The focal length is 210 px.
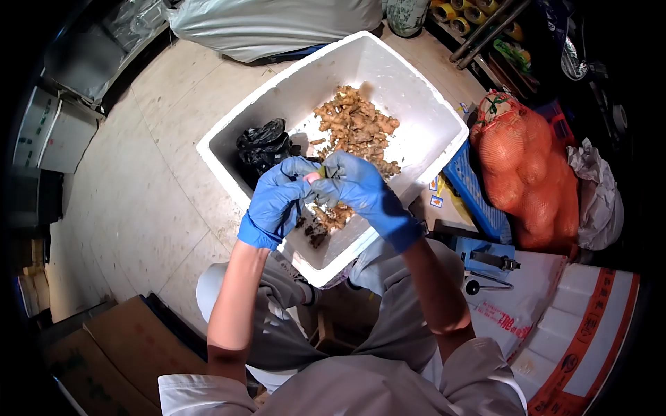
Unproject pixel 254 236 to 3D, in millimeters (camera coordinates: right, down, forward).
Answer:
(-87, 27, 229)

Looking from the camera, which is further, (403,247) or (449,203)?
(449,203)

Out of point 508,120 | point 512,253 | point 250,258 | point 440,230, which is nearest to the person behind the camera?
point 250,258

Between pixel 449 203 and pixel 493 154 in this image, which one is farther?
pixel 449 203

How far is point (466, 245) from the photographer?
1.641ft

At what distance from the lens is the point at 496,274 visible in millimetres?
537

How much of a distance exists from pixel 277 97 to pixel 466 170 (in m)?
0.65

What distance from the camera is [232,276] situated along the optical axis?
0.24 metres

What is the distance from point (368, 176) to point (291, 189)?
86 mm

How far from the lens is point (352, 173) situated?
24.1 centimetres

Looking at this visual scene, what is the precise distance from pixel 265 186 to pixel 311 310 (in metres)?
0.64

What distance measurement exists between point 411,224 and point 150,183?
99.8 centimetres

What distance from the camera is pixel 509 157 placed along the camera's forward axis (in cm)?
41.7

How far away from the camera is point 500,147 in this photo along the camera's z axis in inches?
16.65

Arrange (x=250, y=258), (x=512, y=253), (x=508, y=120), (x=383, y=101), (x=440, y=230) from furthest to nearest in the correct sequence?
(x=440, y=230) > (x=383, y=101) > (x=512, y=253) > (x=508, y=120) > (x=250, y=258)

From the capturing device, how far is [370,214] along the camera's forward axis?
0.758 feet

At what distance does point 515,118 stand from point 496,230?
0.42 m

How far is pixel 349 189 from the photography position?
0.23 meters

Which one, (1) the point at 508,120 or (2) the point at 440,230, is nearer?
(1) the point at 508,120

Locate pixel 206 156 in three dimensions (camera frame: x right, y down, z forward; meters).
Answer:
(-0.291, -0.131, 0.424)

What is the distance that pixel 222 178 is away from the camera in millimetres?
426

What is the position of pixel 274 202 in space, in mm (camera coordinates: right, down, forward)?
(-61, -12, 224)

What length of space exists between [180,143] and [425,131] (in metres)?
0.95
